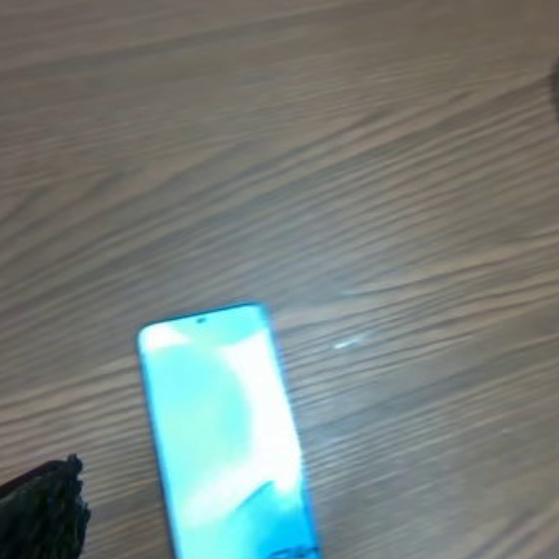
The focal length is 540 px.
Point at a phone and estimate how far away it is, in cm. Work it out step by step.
Pixel: (226, 433)
Edges: (158, 467), (298, 440)
Span in pixels = √((298 − 158)² + (467 − 440)²) = 143 px
True span ≈ 7.7 cm
Depth = focal length × true span / span in pixels = 540 × 7.7 / 143 = 29.1 cm
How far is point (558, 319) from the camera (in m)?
0.368
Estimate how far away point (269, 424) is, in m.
0.311
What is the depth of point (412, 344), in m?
0.346
